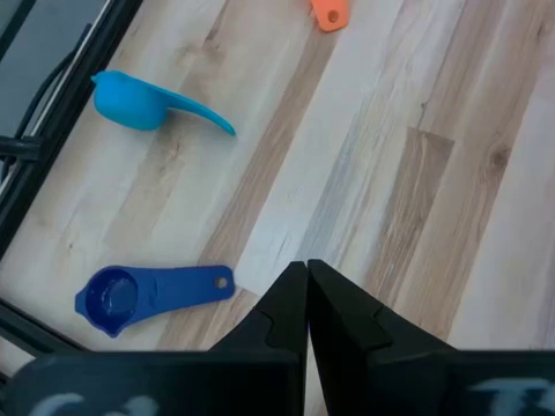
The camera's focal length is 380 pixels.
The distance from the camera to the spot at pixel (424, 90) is 13.3 inches.
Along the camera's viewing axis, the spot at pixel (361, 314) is 2.8 inches out.
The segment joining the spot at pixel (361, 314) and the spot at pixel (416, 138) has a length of 11.4 inches.
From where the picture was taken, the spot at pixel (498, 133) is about 12.5 inches away.
